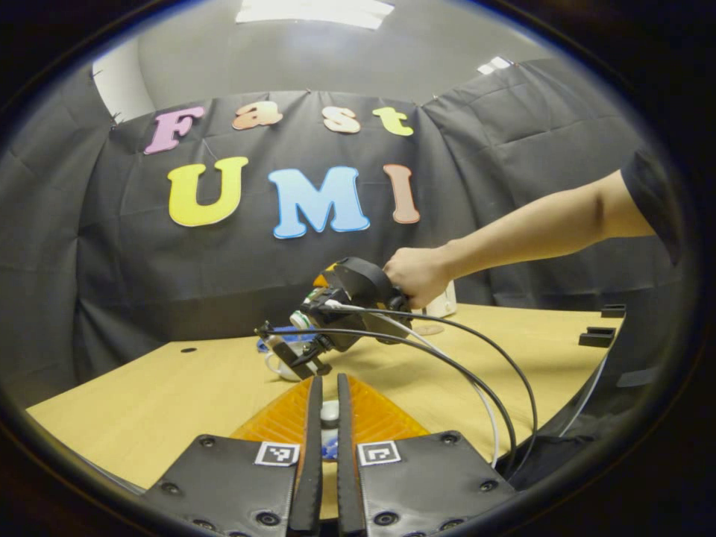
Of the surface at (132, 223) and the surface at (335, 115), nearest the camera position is the surface at (132, 223).
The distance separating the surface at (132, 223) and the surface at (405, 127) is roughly 154 cm.
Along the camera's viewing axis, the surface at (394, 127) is 115 cm out.
